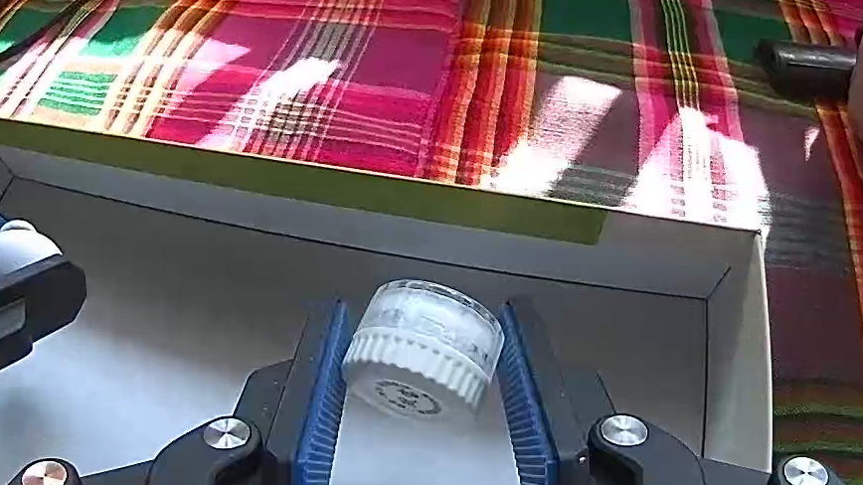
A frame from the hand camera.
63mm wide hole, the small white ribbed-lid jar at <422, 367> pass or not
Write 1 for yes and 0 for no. 1
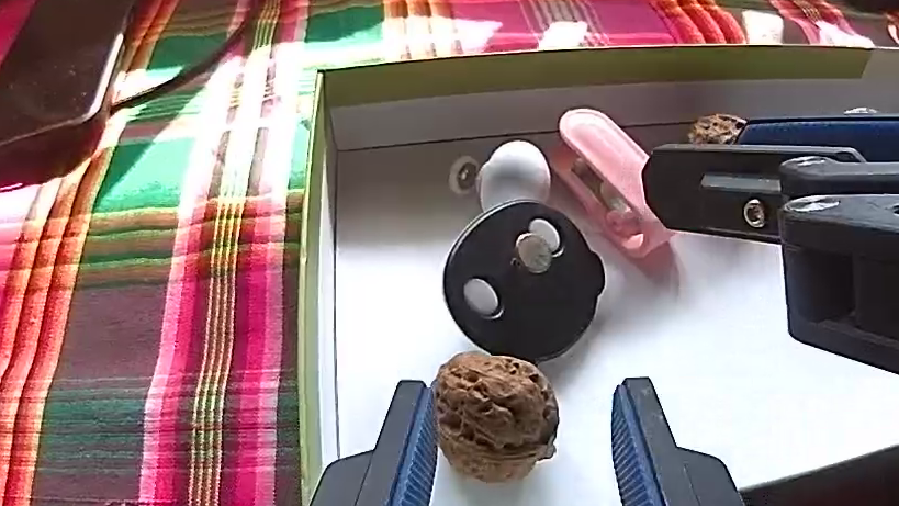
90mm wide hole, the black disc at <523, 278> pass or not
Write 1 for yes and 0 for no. 1
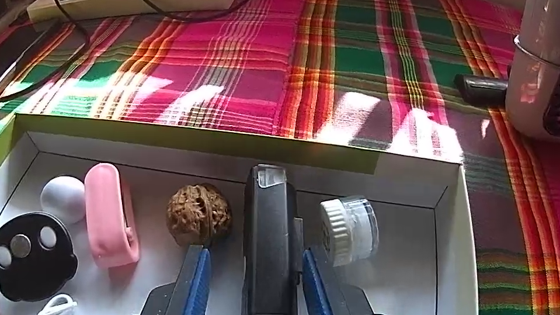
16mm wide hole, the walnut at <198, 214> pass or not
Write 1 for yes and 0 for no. 0
